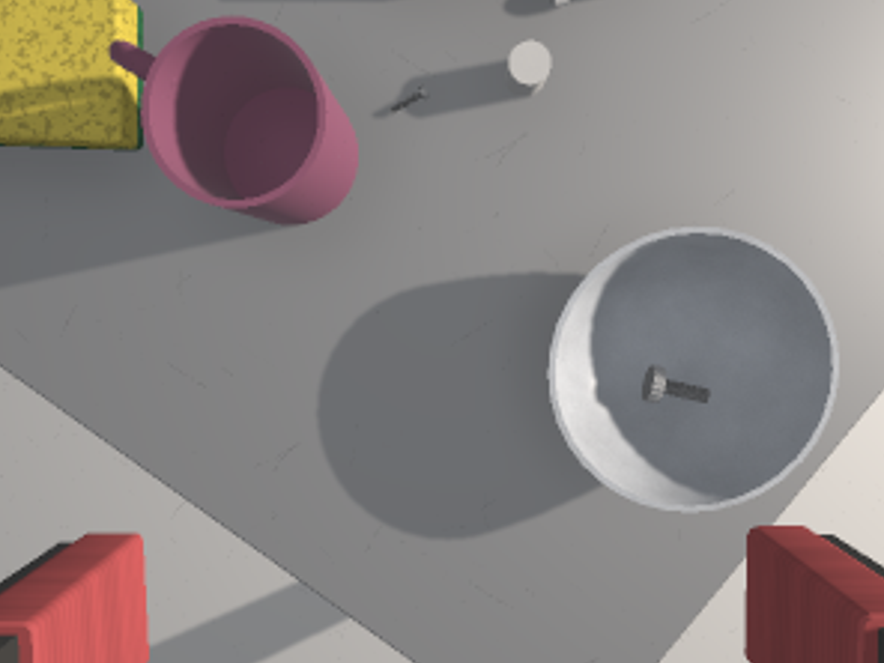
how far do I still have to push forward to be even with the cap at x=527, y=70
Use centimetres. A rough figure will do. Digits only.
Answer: 25
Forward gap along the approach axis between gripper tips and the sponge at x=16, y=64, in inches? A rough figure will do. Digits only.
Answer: 10
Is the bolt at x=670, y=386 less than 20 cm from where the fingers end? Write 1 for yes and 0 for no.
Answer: 0
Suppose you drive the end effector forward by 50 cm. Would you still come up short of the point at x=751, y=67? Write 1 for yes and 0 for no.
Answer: 0
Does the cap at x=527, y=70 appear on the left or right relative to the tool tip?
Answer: right
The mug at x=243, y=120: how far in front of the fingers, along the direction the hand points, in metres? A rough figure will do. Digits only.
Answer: 0.27
